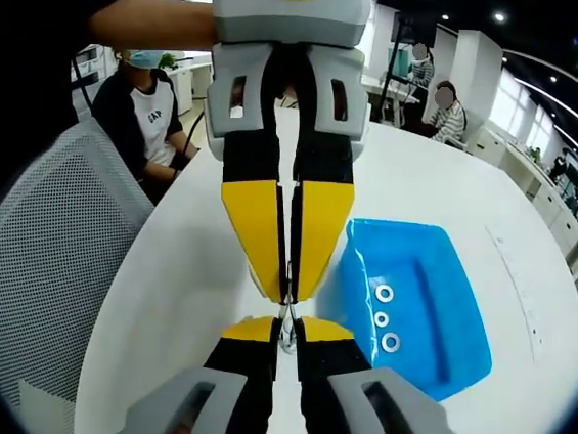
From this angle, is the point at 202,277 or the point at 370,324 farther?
the point at 202,277

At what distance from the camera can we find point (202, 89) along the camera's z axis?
321.9 centimetres

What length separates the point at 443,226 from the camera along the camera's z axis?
11.11 inches

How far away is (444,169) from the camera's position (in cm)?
44.7

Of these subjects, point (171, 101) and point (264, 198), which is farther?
point (171, 101)

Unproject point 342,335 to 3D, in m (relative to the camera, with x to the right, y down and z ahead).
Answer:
(0.023, 0.051, 0.082)

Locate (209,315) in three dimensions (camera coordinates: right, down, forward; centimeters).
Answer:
(-7.0, 8.6, 16.6)

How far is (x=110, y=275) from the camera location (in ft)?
0.628

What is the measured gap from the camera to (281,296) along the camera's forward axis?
0.259 ft

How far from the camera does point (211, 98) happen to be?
0.275ft

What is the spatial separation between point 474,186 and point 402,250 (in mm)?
430

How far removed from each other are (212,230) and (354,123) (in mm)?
200

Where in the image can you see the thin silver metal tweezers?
[289, 314]

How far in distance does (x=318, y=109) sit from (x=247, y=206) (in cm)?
5.3

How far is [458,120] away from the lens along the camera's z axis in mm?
1365

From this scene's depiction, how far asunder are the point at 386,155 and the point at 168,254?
456 millimetres

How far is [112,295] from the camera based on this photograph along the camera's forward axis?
0.157m

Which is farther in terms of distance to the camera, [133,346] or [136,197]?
[136,197]
